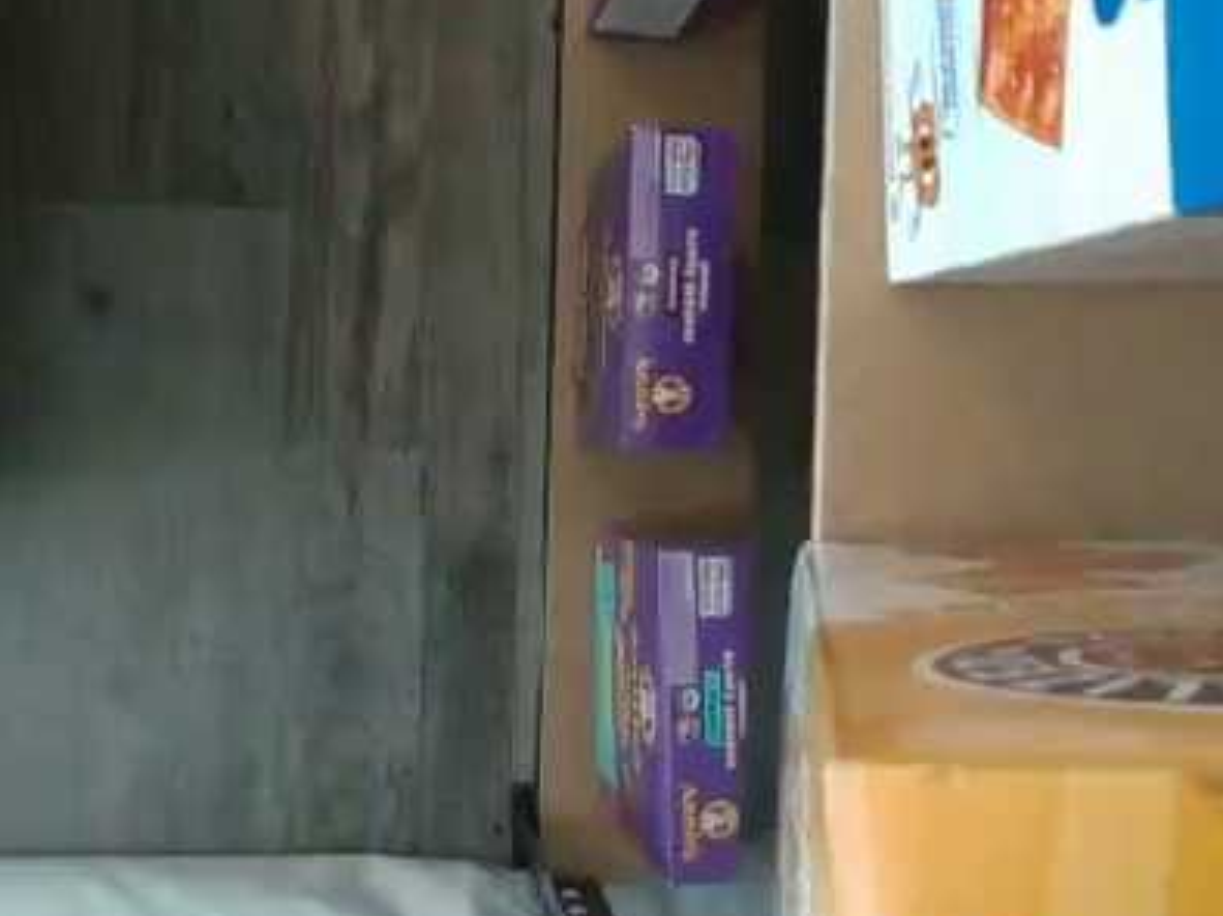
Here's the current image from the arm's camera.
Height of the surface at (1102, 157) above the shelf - 11.1 cm
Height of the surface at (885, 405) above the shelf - 0.0 cm
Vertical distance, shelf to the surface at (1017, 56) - 8.1 cm
